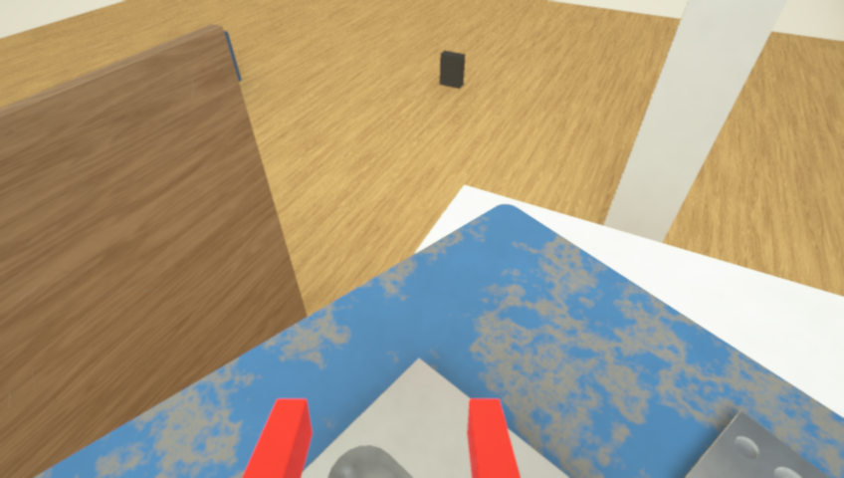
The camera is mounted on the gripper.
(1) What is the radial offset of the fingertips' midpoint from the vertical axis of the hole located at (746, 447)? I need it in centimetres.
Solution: 24.2
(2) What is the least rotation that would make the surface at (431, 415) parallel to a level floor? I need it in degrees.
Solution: 0
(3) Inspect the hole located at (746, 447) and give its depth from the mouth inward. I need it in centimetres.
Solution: 0.4
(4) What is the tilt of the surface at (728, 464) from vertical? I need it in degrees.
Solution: 90
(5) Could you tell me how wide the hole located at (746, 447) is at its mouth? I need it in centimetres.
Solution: 1.5
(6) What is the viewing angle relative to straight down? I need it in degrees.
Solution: 46
